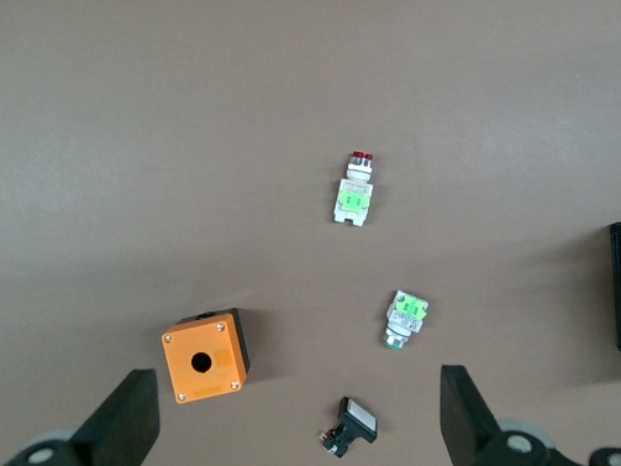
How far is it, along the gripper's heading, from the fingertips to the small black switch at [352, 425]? Around 35.6 cm forward.
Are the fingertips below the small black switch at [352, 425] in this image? No.
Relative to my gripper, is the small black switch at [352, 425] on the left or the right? Should be right.
